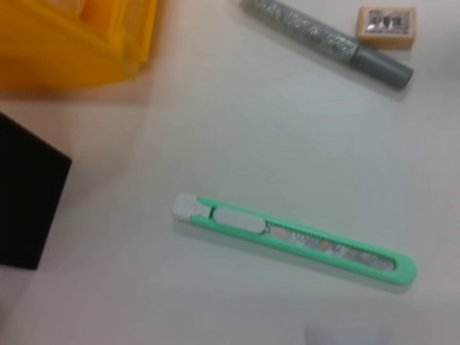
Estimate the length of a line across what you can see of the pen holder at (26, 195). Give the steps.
Actual size ≈ 7.8 cm
Edges: (35, 136), (35, 269)
Size in the image = 269 − 136 = 133 px
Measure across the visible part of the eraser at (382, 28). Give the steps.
Actual size ≈ 3.2 cm
Edges: (356, 28), (415, 29)
Size in the image = √((415 − 356)² + (29 − 28)²) = 59 px
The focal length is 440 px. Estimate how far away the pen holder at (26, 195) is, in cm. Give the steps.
Distance from the camera = focal length × actual size / size in the image = 440 × 7.8 / 133 = 25.8 cm
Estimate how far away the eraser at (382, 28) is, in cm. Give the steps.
Distance from the camera = focal length × actual size / size in the image = 440 × 3.2 / 59 = 23.9 cm
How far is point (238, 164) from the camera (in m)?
0.255
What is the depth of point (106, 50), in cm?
22.1
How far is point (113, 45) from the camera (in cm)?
22.2
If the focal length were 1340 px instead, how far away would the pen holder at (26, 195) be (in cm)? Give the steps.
Distance from the camera = focal length × actual size / size in the image = 1340 × 7.8 / 133 = 78.6 cm
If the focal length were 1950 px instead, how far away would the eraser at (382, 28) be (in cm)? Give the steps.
Distance from the camera = focal length × actual size / size in the image = 1950 × 3.2 / 59 = 105.8 cm
